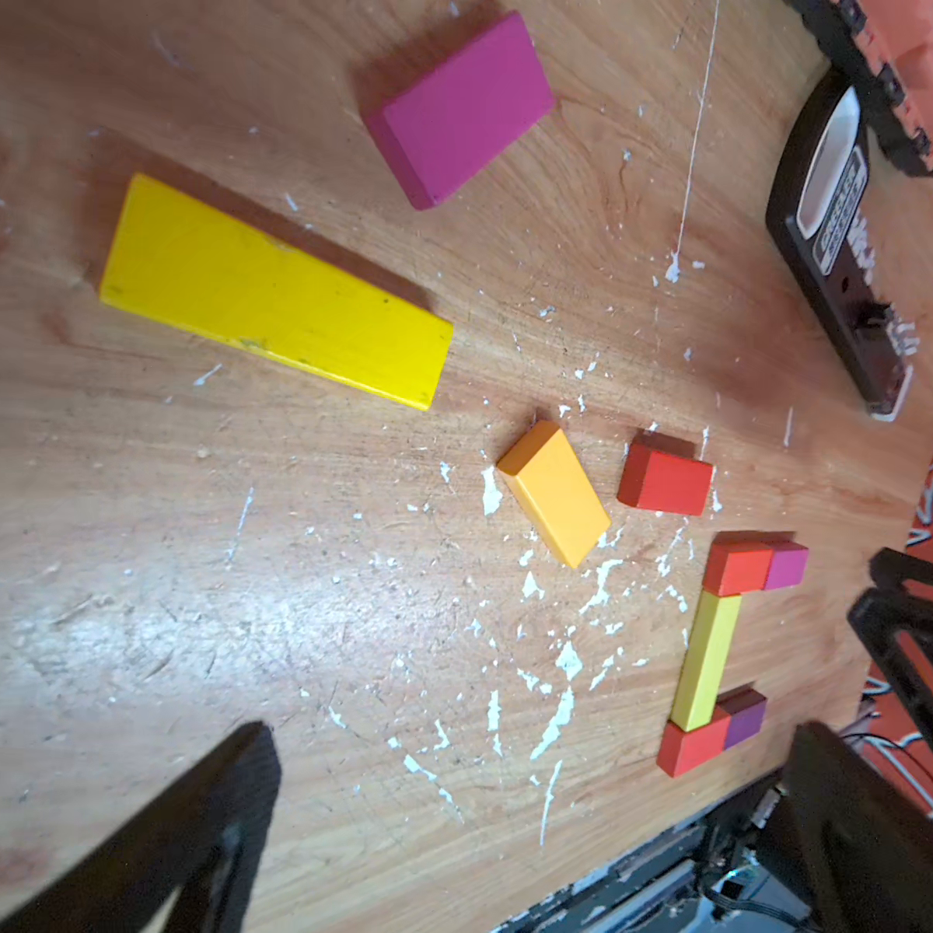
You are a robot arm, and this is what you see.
Whether the long black bar @ x=834, y=235 is to the gripper's right.
yes
Is the gripper going to be short of the long black bar @ x=834, y=235 even after moving 16 cm in the direction it points?
yes
